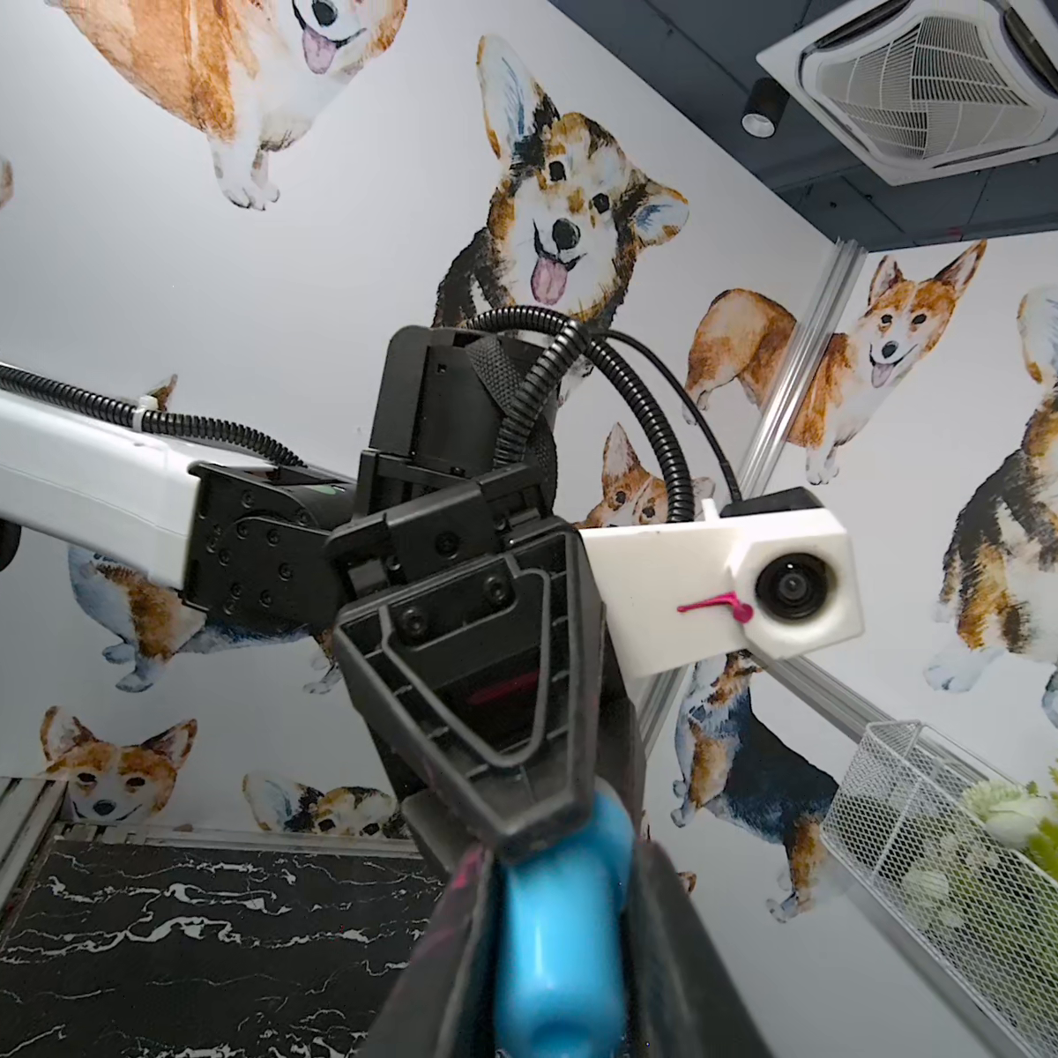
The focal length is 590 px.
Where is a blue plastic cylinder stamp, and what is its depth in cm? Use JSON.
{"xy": [561, 1004], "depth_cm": 7.1}
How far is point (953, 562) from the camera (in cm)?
63.8
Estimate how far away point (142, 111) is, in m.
0.539
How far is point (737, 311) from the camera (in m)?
0.818
